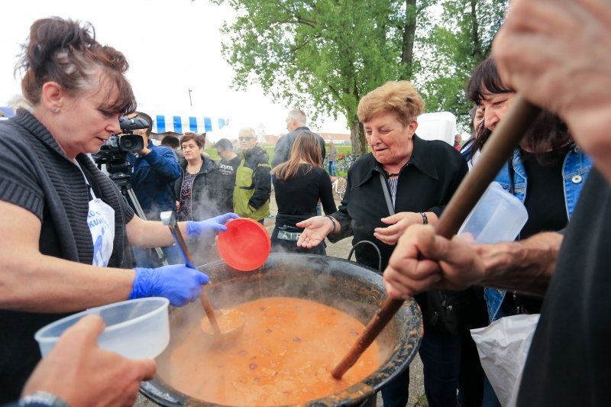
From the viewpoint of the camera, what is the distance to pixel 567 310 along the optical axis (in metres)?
0.84

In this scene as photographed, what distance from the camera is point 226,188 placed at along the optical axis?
5043 millimetres

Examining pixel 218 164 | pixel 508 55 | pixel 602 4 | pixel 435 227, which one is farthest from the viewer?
pixel 218 164

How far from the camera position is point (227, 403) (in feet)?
5.47

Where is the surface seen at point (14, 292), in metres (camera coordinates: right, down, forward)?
(-1.07, 0.33, 1.14)

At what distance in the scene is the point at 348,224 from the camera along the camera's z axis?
2779mm

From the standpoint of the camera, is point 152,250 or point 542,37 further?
point 152,250

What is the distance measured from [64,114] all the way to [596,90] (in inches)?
73.7

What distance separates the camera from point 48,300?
3.93 feet

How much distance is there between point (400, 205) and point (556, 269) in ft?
4.80

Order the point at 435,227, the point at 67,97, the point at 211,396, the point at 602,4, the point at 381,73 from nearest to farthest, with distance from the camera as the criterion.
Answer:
1. the point at 602,4
2. the point at 435,227
3. the point at 67,97
4. the point at 211,396
5. the point at 381,73

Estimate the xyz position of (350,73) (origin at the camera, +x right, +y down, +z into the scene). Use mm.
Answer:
(1803, -5151, 12227)

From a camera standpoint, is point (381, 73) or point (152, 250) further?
point (381, 73)

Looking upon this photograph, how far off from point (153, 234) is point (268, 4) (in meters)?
13.8

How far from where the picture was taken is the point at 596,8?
0.46 meters

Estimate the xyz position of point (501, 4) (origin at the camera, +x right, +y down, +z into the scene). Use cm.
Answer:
(812, -823, 1277)

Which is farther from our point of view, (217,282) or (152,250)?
(152,250)

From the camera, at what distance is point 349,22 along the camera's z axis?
11.5 m

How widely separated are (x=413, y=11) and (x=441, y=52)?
232 centimetres

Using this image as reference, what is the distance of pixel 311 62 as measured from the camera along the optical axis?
11.7 m

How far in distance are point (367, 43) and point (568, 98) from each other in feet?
42.0

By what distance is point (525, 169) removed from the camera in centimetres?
184

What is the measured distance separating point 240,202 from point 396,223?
341 cm
